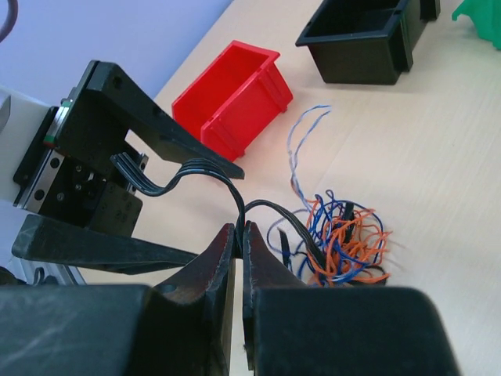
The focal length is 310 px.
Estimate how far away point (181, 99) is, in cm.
47.0
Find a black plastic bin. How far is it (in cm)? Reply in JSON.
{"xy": [361, 41], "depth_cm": 32.6}
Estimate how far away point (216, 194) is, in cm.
43.8
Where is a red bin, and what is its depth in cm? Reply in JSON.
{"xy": [240, 93], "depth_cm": 39.2}
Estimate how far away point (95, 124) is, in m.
0.200
